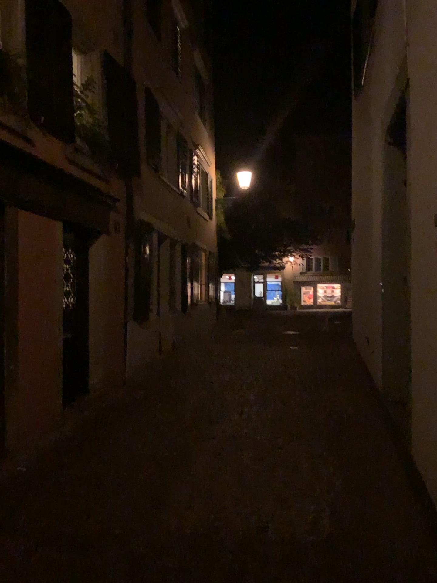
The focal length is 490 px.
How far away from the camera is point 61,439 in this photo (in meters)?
4.52

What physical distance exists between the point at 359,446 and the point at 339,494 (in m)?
0.94

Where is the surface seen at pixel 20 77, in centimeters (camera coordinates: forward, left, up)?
(388, 157, 166)

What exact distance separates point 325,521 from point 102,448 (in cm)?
214

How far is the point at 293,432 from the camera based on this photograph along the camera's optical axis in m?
4.67

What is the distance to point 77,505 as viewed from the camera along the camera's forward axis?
10.9 feet

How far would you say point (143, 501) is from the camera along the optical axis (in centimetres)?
340

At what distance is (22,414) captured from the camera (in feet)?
13.9

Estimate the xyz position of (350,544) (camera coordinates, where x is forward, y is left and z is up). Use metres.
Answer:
(2.79, -0.76, -1.49)

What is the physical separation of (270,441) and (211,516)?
4.62ft

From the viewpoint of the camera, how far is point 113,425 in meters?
4.96

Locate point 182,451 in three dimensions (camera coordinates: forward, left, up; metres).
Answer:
(4.32, 0.32, -1.47)

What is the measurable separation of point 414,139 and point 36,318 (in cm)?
349

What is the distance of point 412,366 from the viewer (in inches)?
138

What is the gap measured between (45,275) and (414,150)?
337cm

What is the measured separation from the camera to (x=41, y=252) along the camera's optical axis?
4.54m

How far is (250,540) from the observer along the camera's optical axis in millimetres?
2877
